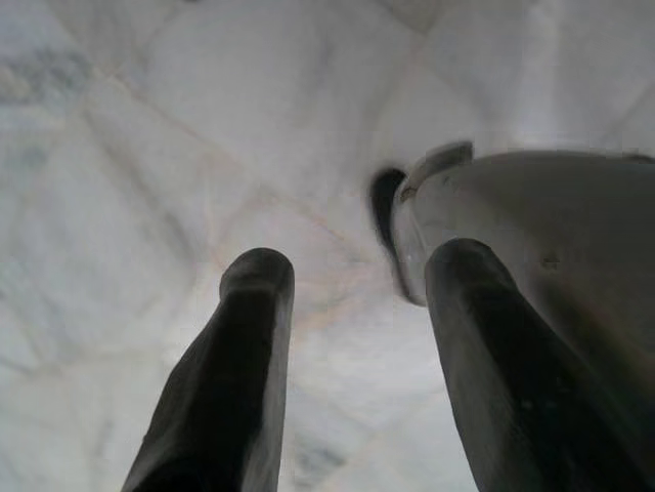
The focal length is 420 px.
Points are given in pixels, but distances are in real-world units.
Operator: Please compute the straight-line distance between the spot at pixel 145,75 and the spot at pixel 343,321.
Robot: 455 mm.
Operator: is the spot at pixel 486,107 behind the spot at pixel 119,376 depth-wise
Robot: No.
Operator: I'm wondering how far the spot at pixel 486,107 is from the spot at pixel 162,176.
Robot: 464 mm.
Operator: From where this photo was taken, how far away is the spot at pixel 145,75?
Robot: 595 mm.
Operator: How far back from the lens is the spot at pixel 162,176?
Robot: 614 mm.
Operator: What's the z-distance of the spot at pixel 76,319 from the camera?
Robot: 676 mm.
Operator: How far does the camera sit from the spot at pixel 320,164?
Robot: 582 mm.
